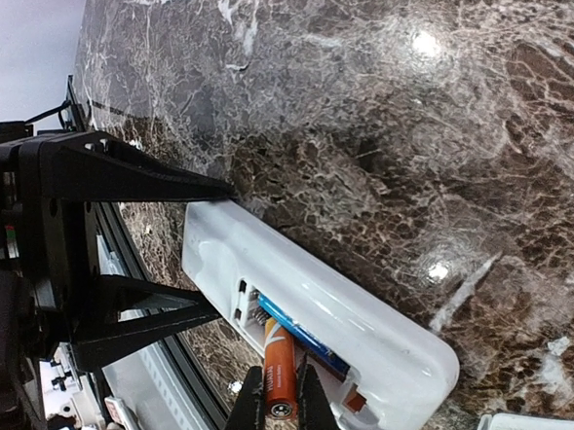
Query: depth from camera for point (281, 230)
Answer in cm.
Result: Looks like 13.1 cm.
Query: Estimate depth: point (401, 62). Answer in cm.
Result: I'd estimate 8.5 cm.
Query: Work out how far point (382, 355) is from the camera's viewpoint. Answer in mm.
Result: Estimated at 84 mm.
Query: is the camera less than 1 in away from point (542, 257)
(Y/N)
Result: N
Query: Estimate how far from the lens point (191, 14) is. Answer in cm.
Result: Estimated at 16.2 cm.
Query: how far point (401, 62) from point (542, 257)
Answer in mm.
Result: My estimate is 65 mm.
